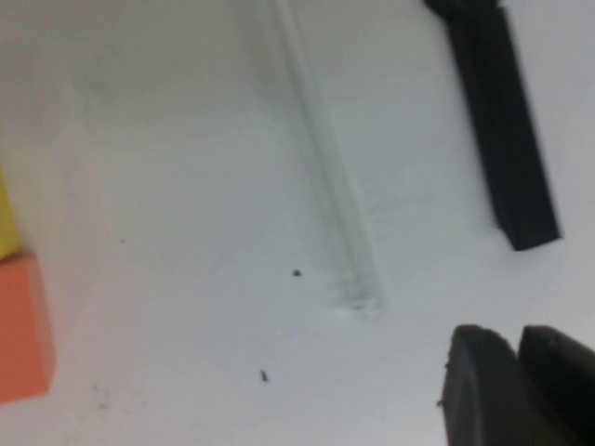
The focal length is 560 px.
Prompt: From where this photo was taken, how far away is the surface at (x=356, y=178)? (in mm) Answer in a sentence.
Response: Looking through the camera, the surface at (x=356, y=178) is about 221 mm away.

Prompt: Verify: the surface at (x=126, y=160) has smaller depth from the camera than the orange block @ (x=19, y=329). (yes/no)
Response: No.

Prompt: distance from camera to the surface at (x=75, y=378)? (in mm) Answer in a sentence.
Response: Seen from the camera, the surface at (x=75, y=378) lies at a depth of 201 mm.

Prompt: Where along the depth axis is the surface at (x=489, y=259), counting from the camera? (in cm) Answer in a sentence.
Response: From the lens, the surface at (x=489, y=259) is about 23.5 cm away.

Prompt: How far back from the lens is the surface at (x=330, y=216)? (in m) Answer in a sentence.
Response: The distance from the camera to the surface at (x=330, y=216) is 0.219 m.

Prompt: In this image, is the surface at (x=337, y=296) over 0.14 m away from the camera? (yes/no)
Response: Yes.

